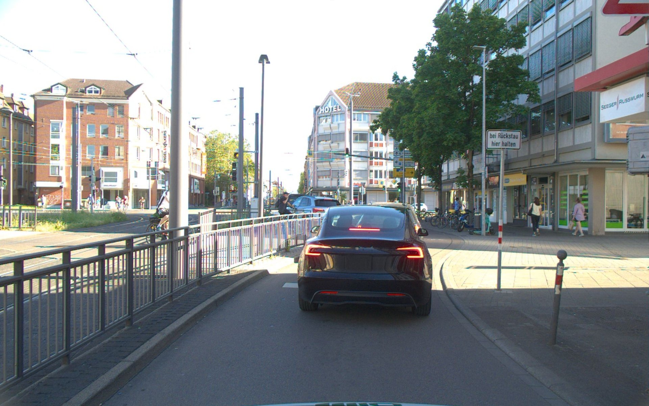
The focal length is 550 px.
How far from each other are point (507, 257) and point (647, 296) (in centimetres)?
644

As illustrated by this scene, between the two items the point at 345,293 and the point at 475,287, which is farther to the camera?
the point at 475,287

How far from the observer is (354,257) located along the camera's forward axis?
6.89m

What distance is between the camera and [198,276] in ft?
28.5

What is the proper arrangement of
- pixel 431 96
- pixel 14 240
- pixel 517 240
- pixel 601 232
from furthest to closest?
pixel 431 96 → pixel 601 232 → pixel 517 240 → pixel 14 240

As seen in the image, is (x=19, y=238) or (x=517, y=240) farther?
(x=517, y=240)

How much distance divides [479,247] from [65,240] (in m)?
13.8

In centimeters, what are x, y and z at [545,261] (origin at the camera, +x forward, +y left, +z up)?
(1425, -564, -153)

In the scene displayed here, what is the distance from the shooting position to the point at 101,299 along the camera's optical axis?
5.16m

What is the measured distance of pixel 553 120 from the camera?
31.2 meters

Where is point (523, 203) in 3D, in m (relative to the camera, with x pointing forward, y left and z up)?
(36.48, -12.93, -0.24)

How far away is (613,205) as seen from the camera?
89.4 feet

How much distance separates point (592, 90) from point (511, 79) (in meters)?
20.5

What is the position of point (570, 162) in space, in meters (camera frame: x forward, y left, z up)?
(24.42, -10.75, 1.58)

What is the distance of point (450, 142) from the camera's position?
27665mm

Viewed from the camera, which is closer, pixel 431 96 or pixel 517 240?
pixel 517 240

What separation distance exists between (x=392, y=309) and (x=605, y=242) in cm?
1777

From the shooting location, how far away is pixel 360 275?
22.6 ft

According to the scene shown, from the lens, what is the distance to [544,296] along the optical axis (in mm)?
8772

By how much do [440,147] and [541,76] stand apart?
6859 millimetres

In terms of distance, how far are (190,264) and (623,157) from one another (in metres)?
23.8

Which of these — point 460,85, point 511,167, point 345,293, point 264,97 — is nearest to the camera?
point 345,293

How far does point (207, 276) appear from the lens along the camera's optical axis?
9.17 metres
